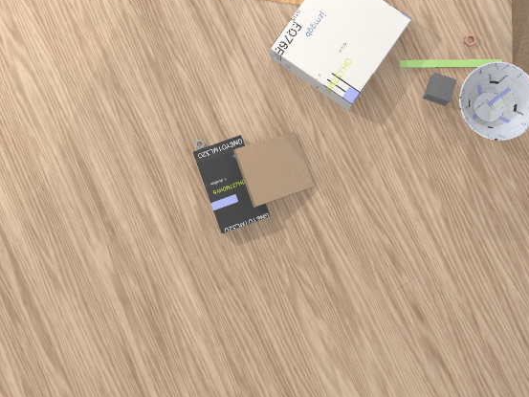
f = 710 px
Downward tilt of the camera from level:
87°
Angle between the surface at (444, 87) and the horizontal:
0°
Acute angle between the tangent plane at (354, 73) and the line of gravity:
90°
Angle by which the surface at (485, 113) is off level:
1°
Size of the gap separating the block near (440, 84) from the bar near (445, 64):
1.4 cm
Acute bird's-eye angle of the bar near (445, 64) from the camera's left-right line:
0°
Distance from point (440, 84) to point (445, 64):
5.0 cm
